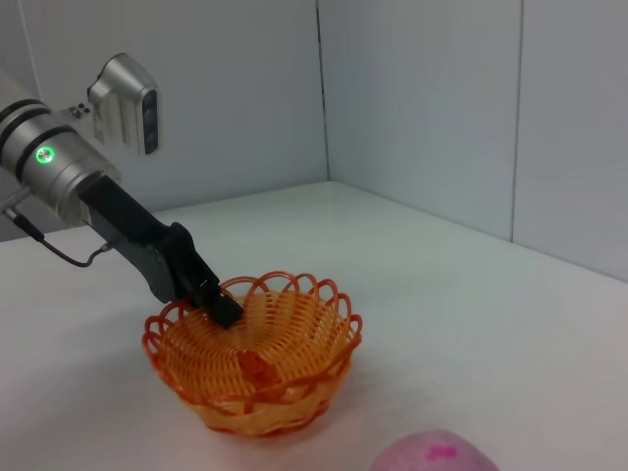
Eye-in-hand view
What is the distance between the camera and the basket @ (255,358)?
41.2 centimetres.
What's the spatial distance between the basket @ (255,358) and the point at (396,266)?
23.1 centimetres.
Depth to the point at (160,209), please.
86.9 centimetres.
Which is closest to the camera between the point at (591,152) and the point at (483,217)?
The point at (591,152).
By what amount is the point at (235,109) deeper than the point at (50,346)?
39.8 centimetres.
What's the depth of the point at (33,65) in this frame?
75.1 centimetres.
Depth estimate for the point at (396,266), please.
60.0 centimetres.
